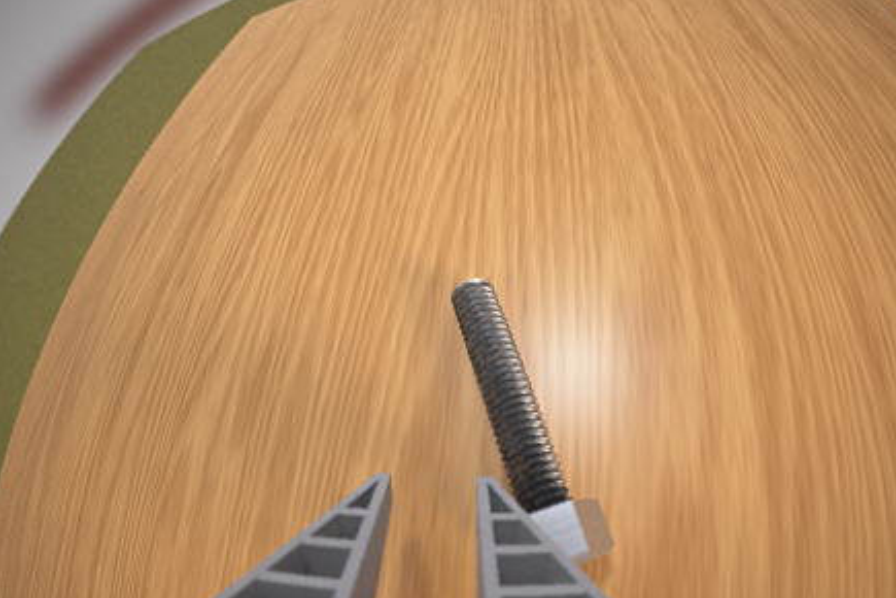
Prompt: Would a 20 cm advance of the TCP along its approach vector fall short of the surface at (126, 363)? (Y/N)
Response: N

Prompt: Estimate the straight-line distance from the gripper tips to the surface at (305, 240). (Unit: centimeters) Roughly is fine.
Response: 11

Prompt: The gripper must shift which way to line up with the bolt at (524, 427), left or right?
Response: right

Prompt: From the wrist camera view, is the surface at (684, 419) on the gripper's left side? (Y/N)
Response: N

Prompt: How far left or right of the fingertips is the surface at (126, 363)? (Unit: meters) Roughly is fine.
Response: left 0.13

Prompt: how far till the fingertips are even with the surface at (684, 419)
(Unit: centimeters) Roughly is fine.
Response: 1

